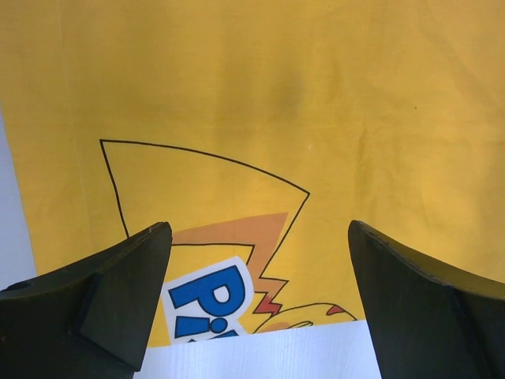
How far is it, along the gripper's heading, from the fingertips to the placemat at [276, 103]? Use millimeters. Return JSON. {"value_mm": 126}
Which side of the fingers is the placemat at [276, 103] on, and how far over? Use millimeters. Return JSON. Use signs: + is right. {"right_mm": 13}
